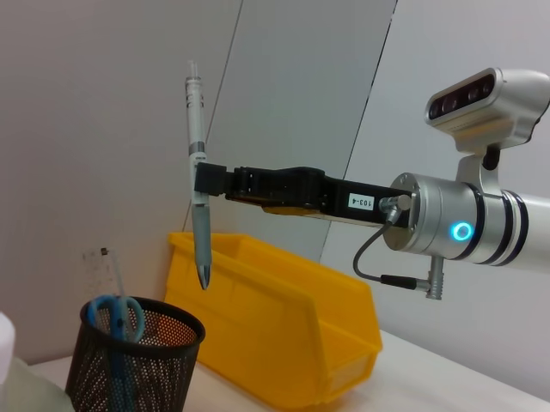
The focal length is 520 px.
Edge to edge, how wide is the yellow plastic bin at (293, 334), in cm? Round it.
23 cm
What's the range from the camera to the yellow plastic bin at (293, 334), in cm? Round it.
48 cm
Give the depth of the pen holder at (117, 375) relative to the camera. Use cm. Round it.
32 cm
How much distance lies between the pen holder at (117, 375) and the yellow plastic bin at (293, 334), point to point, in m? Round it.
0.20 m
